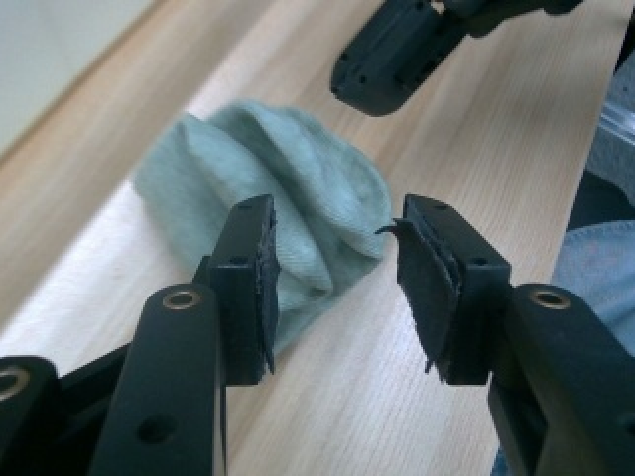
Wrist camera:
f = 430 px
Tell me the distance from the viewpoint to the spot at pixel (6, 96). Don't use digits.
six inches
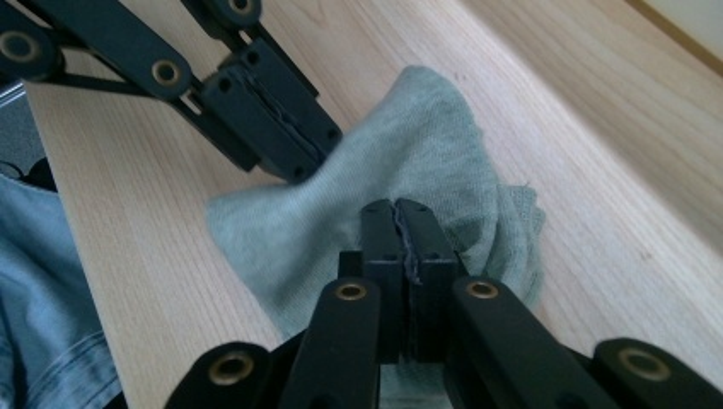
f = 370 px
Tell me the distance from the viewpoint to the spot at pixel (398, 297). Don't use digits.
three inches
